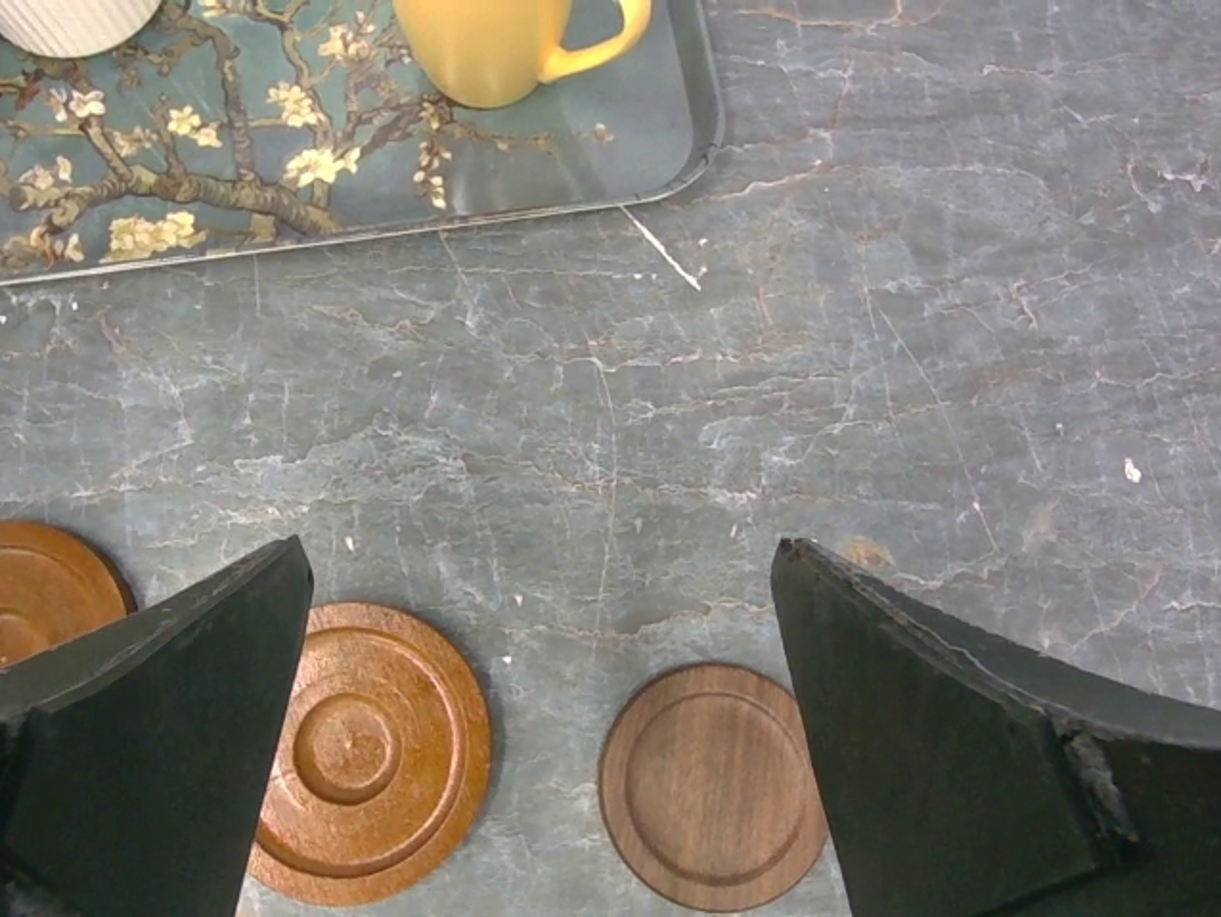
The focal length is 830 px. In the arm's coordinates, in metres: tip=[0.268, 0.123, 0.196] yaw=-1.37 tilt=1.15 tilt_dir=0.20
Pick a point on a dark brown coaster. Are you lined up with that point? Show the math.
Dark brown coaster: pixel (705, 785)
Spot straight below the gripper: (538, 625)
Error right in the picture: about 0.063 m
Error up in the picture: about -0.060 m
Picture right, in the arm's axes = (cos(yaw), sin(yaw)) = (cos(-1.37), sin(-1.37)) = (0.199, -0.980)
Picture up, in the arm's axes = (-sin(yaw), cos(yaw)) = (0.980, 0.199)
Move = error right * picture right + error up * picture up = 0.063 * (0.199, -0.980) + (-0.060) * (0.980, 0.199) = (-0.046, -0.074) m
New position = tip + move = (0.268, 0.123) + (-0.046, -0.074) = (0.222, 0.049) m
Distance to move = sqrt((-0.046)^2 + (-0.074)^2) = 0.087 m
Lined up (within 0.02 m)? 0.087 >= 0.02, so no
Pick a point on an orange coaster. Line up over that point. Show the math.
Orange coaster: pixel (0, 588)
Spot straight below the gripper: (538, 625)
Error right in the picture: about -0.212 m
Error up in the picture: about 0.012 m
Picture right, in the arm's axes = (cos(yaw), sin(yaw)) = (cos(-1.37), sin(-1.37)) = (0.199, -0.980)
Picture up, in the arm's axes = (-sin(yaw), cos(yaw)) = (0.980, 0.199)
Move = error right * picture right + error up * picture up = -0.212 * (0.199, -0.980) + 0.012 * (0.980, 0.199) = (-0.030, 0.210) m
New position = tip + move = (0.268, 0.123) + (-0.030, 0.210) = (0.238, 0.333) m
Distance to move = sqrt((-0.030)^2 + 0.210^2) = 0.212 m
Lined up before moving (within 0.02 m)? 0.212 >= 0.02, so no
